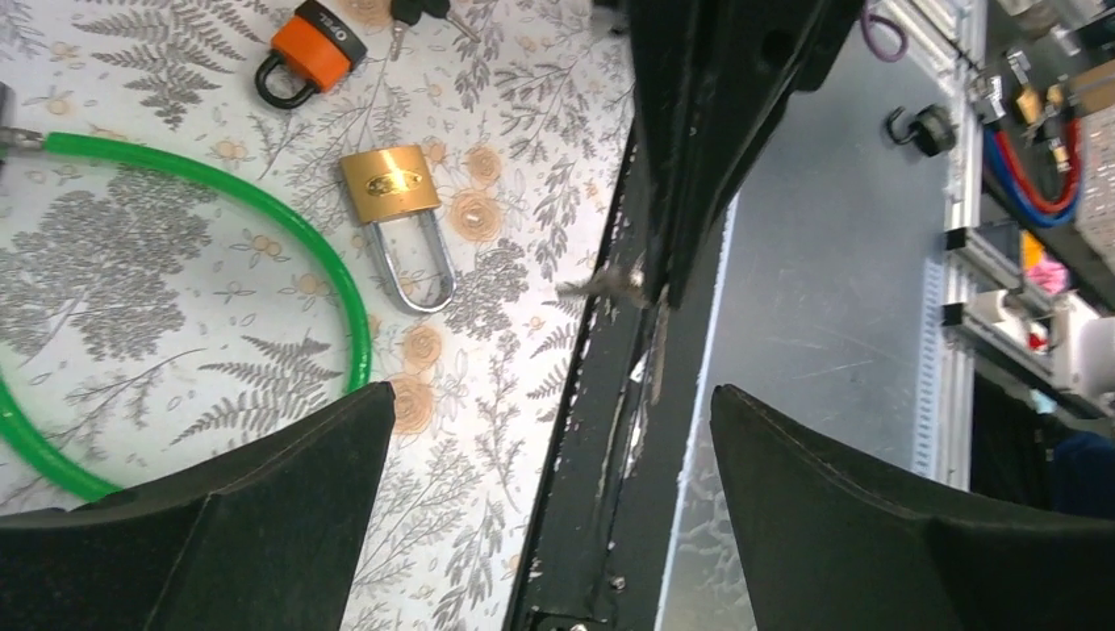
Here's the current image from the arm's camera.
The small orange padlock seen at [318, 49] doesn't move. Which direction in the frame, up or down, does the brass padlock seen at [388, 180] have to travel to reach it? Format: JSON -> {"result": "up"}
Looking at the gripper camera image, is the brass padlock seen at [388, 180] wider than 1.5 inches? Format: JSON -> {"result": true}
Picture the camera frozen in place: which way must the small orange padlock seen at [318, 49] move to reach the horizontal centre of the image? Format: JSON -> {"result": "right"}
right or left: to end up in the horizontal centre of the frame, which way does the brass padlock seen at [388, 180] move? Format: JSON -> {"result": "right"}
